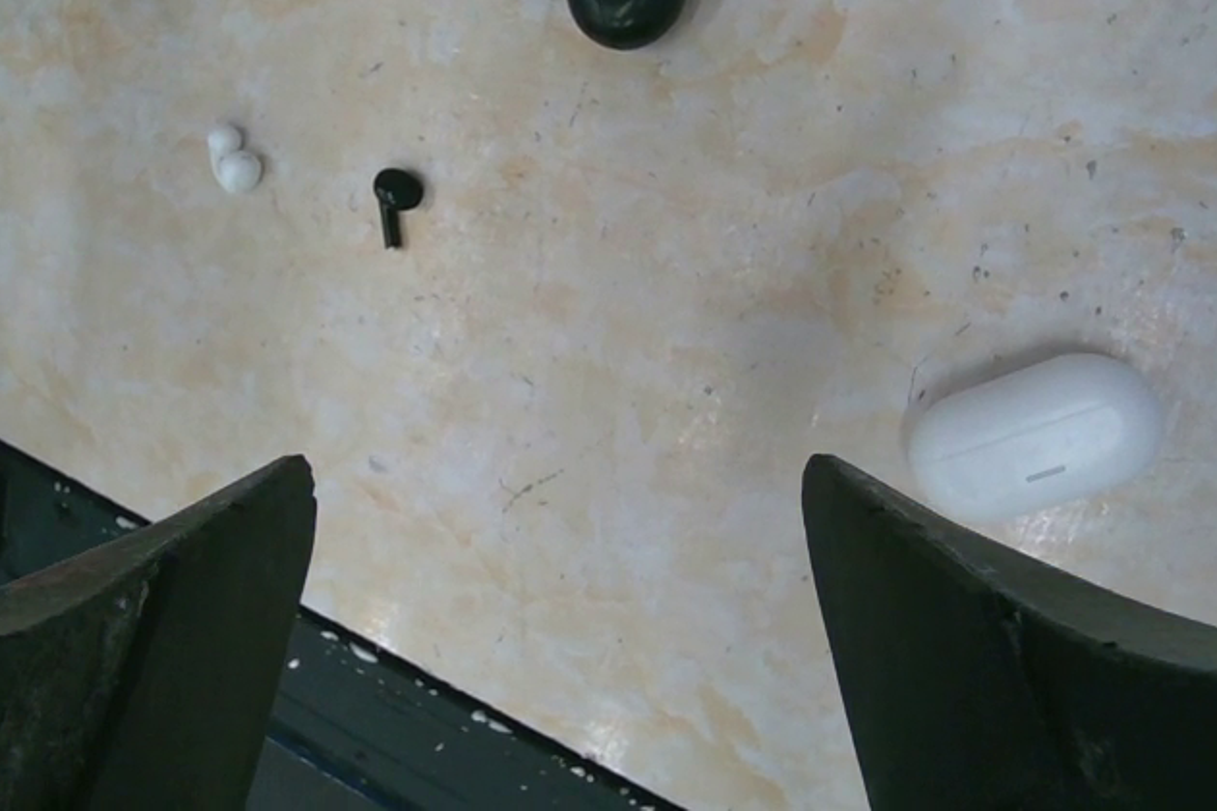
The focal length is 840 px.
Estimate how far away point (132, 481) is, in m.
0.40
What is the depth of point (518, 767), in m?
0.34
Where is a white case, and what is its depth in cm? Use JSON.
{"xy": [1036, 433], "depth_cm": 23.2}
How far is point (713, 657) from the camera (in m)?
0.30
